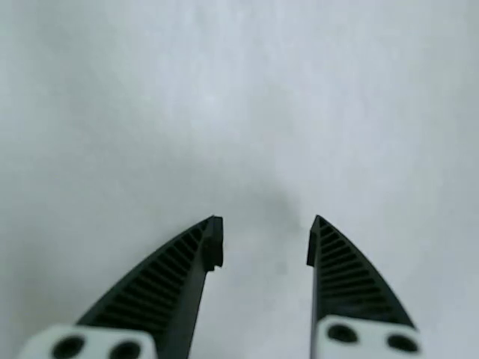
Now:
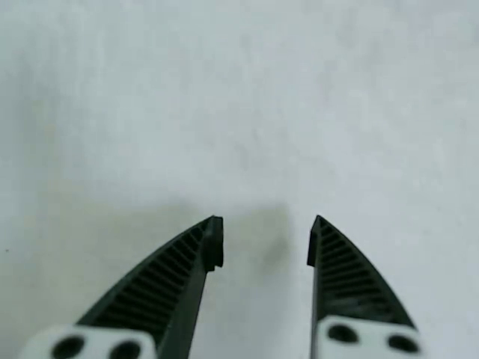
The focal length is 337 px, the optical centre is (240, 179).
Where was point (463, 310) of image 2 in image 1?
out of view
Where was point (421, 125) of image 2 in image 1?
out of view
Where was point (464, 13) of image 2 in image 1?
out of view
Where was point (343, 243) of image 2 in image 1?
on the gripper
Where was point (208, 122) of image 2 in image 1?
[356, 154]
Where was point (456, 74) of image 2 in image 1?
out of view
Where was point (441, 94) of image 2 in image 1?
out of view
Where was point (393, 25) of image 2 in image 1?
out of view
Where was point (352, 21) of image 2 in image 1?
out of view
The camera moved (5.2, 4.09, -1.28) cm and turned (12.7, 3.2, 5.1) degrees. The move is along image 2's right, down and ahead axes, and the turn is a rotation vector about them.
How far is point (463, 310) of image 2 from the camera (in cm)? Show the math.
Same point in image 1: out of view, so can't triangulate
Depth by eye ≈ 12.8 cm
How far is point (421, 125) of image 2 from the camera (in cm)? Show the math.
Same point in image 1: out of view, so can't triangulate
Depth by eye ≈ 13.8 cm
